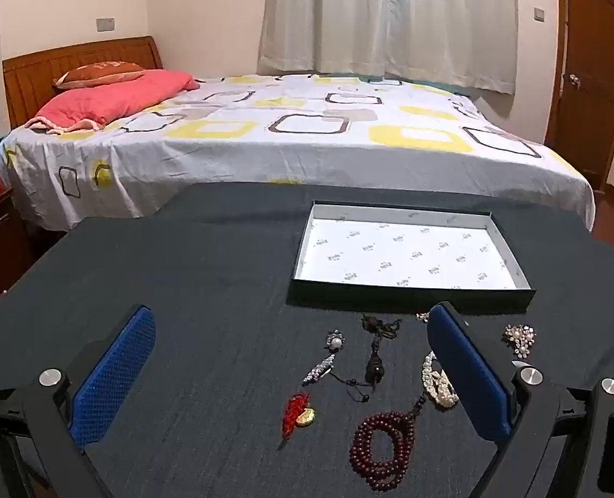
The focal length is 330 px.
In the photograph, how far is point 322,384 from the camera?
12.35 inches

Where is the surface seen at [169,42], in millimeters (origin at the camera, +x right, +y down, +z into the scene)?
(-967, -1441, 1842)

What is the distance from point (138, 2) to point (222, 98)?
1.326 metres

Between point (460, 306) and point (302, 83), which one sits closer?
point (460, 306)

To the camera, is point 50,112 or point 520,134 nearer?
point 50,112

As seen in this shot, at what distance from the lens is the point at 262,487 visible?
0.221 m

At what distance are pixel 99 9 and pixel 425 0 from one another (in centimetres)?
197.0

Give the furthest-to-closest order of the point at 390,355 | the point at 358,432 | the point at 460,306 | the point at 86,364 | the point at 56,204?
the point at 56,204 → the point at 460,306 → the point at 390,355 → the point at 358,432 → the point at 86,364

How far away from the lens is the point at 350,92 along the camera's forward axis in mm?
1360

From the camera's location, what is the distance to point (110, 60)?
1.466 meters

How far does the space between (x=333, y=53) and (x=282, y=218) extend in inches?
62.71

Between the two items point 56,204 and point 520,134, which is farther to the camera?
point 520,134

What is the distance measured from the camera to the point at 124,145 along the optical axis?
0.785 meters

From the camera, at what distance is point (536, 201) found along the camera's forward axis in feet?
2.178

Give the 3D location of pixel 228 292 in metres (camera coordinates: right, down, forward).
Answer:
(-0.101, 0.058, 0.422)

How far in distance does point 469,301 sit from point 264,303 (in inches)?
10.23

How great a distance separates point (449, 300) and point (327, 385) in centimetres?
18.3

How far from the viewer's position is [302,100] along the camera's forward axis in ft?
3.913

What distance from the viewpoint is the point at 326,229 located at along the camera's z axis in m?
0.546

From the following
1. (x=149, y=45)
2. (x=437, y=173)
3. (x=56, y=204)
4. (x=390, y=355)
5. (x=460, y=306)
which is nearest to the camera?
(x=390, y=355)

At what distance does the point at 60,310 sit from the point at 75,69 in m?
1.404

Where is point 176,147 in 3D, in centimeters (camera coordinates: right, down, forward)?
(-33.5, -25.7, 76.8)

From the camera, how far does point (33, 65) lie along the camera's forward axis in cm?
94.4
